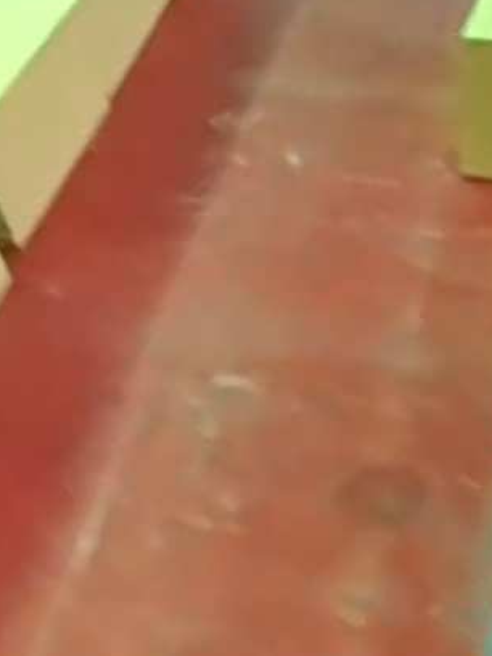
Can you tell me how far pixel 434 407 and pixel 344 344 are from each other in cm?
7.1

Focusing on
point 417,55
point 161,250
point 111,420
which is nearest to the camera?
point 111,420

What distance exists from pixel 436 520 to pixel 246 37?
1.457 ft

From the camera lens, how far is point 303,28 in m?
0.85

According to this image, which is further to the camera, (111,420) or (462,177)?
(462,177)

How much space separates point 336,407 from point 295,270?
0.11 m

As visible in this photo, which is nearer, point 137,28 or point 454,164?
point 454,164

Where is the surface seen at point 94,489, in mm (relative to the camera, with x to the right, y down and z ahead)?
(-83, 87, 605)

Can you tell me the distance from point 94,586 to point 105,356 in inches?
5.75

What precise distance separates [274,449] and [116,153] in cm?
28.4

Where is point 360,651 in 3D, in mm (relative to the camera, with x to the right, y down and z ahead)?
(55, 152, 535)

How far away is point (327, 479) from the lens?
0.60 m

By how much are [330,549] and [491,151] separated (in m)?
0.31

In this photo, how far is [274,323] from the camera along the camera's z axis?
67.3 centimetres

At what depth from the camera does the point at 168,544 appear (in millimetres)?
585

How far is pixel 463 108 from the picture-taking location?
2.408 feet

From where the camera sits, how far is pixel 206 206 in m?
0.73

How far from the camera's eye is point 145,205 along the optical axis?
0.75m

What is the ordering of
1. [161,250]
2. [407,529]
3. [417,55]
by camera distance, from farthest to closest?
1. [417,55]
2. [161,250]
3. [407,529]

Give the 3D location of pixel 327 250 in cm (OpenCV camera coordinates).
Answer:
(5.3, -5.2, 70.8)

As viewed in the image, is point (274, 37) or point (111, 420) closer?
point (111, 420)

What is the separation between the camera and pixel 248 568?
1.874 feet

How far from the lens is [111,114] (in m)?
0.82
